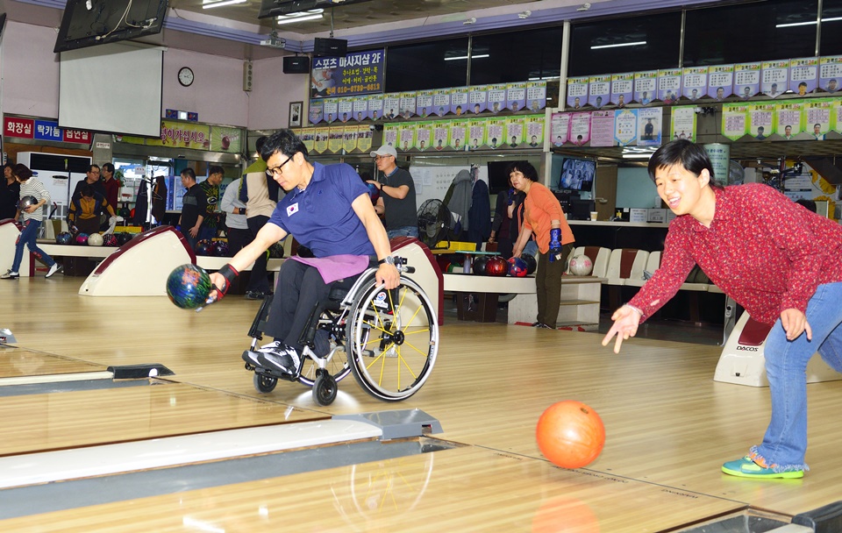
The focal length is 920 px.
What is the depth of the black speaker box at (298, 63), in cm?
1320.3
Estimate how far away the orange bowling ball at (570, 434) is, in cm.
278.7
